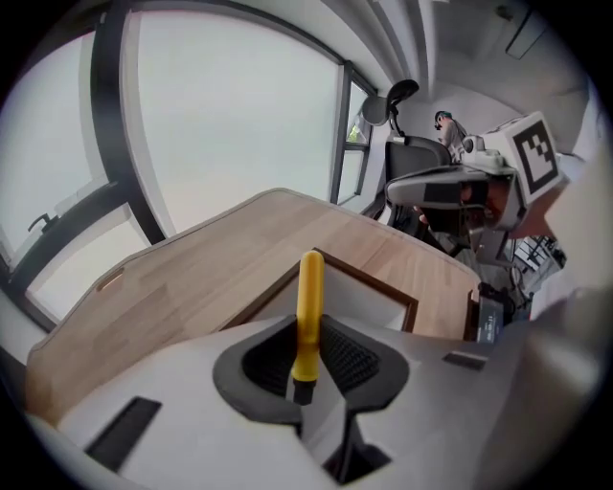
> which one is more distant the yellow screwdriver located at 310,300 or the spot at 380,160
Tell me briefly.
Farther: the spot at 380,160
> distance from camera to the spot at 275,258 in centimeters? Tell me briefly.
28.7 cm or so.
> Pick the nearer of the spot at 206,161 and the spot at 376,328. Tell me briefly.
Going with the spot at 376,328.
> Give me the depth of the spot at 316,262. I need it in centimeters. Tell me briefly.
I'd say 11.4 cm.
